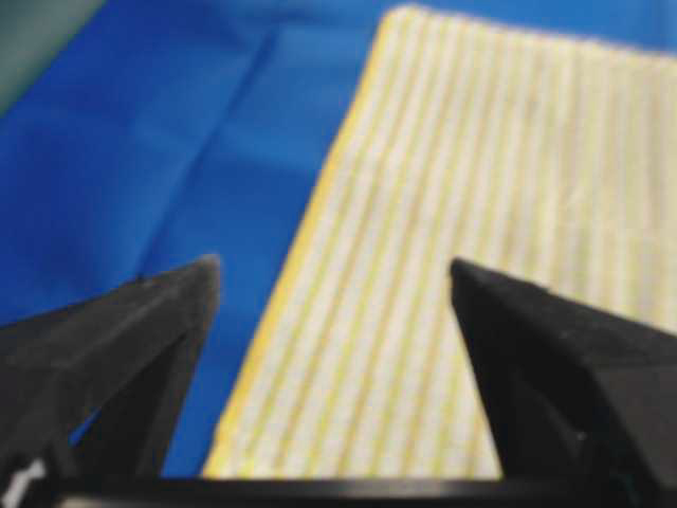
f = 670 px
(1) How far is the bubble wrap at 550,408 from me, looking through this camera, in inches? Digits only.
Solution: Not in view.
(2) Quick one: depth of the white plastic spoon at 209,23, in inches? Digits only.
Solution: No white plastic spoon visible.
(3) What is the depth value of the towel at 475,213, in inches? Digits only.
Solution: 15.0
